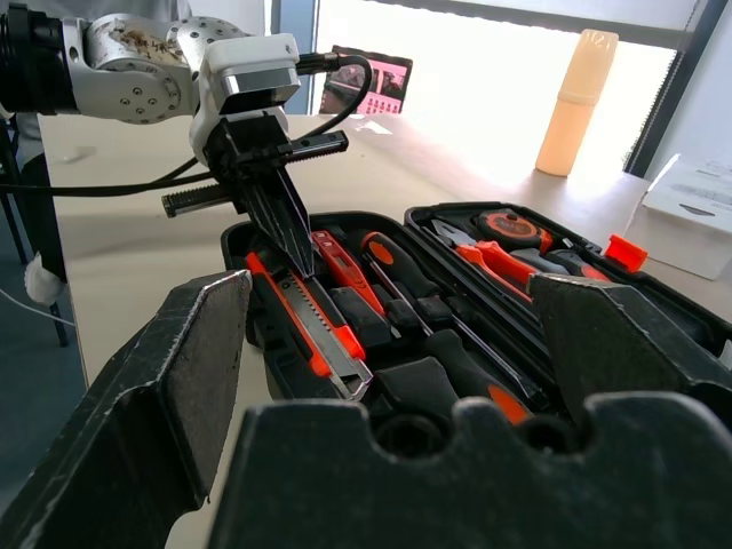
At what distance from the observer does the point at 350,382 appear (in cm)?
20.8

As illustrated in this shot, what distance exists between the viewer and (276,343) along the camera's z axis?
0.228m

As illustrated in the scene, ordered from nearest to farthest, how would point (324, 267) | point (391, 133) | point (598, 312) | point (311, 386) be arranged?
1. point (598, 312)
2. point (311, 386)
3. point (324, 267)
4. point (391, 133)

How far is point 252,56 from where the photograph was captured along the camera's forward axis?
8.58 inches

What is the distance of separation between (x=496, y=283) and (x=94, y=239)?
0.282 meters

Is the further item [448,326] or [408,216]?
[408,216]

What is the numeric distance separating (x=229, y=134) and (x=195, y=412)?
0.687 feet

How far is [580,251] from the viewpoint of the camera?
36.7 centimetres

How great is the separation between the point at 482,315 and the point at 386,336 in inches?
2.46

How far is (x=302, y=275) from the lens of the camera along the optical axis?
10.29 inches

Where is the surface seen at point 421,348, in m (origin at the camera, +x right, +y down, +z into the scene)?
(0.033, 0.041, 0.239)

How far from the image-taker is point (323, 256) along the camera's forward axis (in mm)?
291

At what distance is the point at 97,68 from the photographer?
0.267 metres

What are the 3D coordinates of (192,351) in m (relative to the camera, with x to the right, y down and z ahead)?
(-0.025, 0.012, 0.067)

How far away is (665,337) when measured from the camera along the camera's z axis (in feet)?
0.211

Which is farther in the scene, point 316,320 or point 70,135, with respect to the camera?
point 70,135

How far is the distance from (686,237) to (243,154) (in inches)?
16.02

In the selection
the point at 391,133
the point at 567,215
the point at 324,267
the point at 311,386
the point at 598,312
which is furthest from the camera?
the point at 391,133

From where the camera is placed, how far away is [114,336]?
0.810 feet

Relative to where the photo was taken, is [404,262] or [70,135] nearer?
[404,262]

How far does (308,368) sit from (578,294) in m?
0.151

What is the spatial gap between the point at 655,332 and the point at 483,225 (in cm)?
32.4

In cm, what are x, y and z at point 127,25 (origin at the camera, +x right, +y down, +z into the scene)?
(-14.2, -15.0, 27.3)
